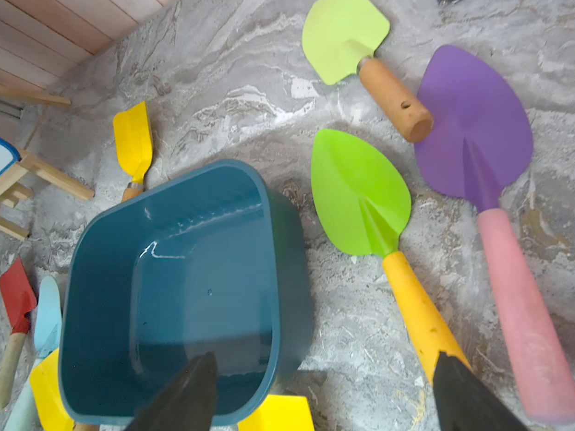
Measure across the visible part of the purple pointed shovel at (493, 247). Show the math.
Actual span ≈ 21.3 cm
Endpoints: (455, 46), (525, 412)
Apparent span = √((525 − 455)² + (412 − 46)²) = 373 px
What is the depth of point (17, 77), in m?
0.620
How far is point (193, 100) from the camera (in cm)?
38.6
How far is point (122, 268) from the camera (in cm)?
33.4
